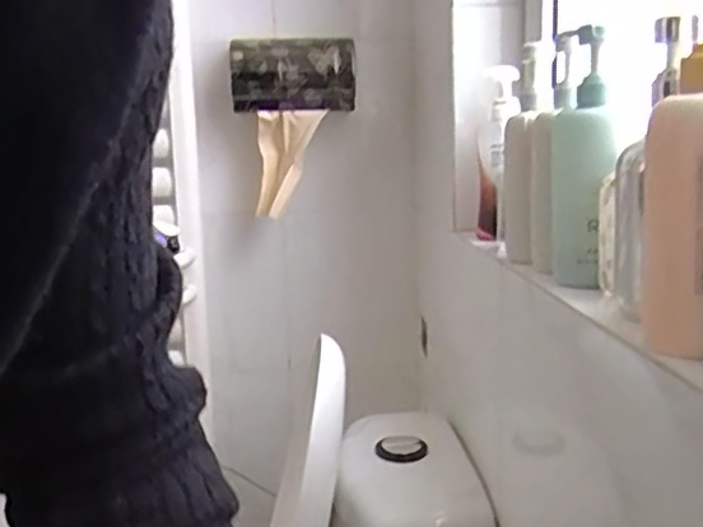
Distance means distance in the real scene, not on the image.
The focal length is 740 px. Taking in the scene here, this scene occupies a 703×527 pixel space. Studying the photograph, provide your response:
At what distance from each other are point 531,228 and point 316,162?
76.6cm

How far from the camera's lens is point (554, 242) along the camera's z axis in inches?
25.36

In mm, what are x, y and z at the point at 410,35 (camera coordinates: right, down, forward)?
(98, -377, 1221)

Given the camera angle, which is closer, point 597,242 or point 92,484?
point 92,484

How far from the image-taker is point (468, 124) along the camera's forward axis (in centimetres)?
95.9

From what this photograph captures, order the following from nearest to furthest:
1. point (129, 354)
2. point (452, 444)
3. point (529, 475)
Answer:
point (129, 354), point (529, 475), point (452, 444)

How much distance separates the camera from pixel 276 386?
1.330 m

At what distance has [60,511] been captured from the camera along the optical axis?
0.311 metres

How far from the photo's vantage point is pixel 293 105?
1129 millimetres

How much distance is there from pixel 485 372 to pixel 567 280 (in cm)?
23.7

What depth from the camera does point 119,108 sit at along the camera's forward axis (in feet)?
0.710

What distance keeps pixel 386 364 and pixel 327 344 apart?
0.391 m

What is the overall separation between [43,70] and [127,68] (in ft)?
0.076

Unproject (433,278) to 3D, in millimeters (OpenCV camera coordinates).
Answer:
(132, 23, 1190)

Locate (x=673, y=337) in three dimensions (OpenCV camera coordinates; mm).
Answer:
(188, 43, 435)

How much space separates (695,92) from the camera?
42.0cm

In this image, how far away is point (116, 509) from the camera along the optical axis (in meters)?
0.315

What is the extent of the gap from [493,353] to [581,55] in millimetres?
336

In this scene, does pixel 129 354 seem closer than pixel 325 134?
Yes

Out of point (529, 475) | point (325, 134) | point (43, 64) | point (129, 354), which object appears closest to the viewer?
point (43, 64)

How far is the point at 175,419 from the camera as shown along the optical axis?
0.338 meters

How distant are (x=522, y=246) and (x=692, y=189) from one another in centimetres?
31.3

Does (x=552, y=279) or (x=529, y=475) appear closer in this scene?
(x=552, y=279)
